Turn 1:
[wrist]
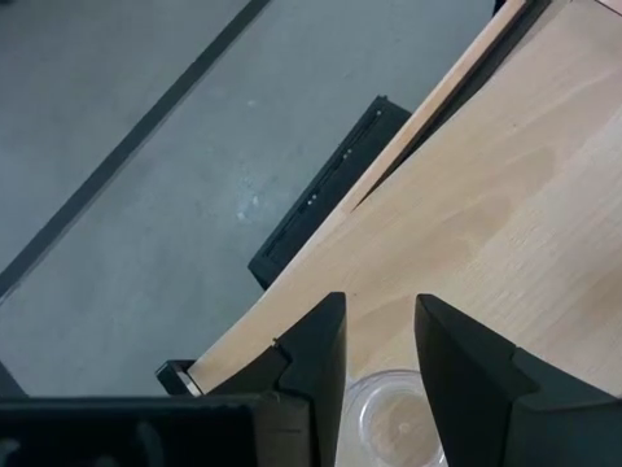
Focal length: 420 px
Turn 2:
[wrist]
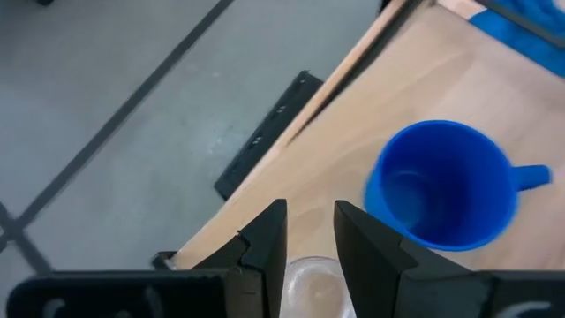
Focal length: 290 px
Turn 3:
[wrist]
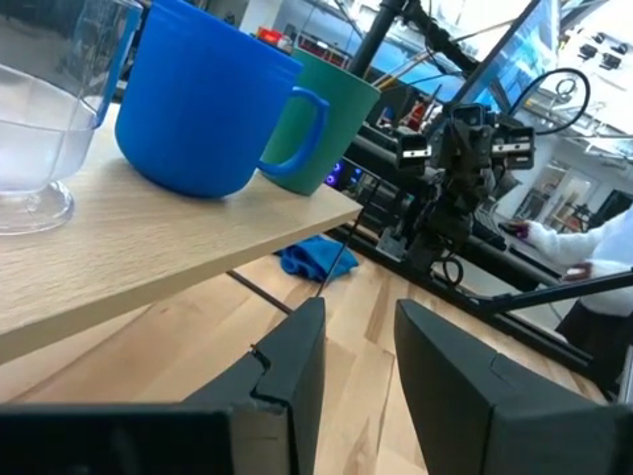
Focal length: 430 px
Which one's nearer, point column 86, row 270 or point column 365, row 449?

Comparing how far point column 86, row 270 and point column 365, row 449 are from the camera, the nearer is point column 86, row 270.

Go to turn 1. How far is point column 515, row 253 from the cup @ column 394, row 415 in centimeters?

The Euclidean distance from point column 515, row 253 to the cup @ column 394, row 415 measures 14.2 cm.

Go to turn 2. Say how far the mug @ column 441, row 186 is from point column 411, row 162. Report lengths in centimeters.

Straight-line distance, the mug @ column 441, row 186 to point column 411, row 162: 3.4 cm.

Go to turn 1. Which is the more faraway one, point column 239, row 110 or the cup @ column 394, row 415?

Of point column 239, row 110 and the cup @ column 394, row 415, the one with the larger depth is point column 239, row 110.

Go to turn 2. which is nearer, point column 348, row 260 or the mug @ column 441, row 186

Looking at point column 348, row 260 and the mug @ column 441, row 186, the camera sits closer to point column 348, row 260.

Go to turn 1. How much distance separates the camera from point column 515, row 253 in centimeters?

The scene depth at point column 515, row 253 is 29.1 cm.

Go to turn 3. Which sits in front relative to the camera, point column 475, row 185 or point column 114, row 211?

Of point column 475, row 185 and point column 114, row 211, nearest the camera position is point column 114, row 211.

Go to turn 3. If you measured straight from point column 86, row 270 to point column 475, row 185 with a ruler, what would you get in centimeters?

Straight-line distance, point column 86, row 270 to point column 475, row 185: 59.5 cm.

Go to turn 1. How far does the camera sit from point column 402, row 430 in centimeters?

The z-distance from the camera to point column 402, row 430 is 27.5 cm.

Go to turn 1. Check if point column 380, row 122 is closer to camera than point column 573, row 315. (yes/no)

No.

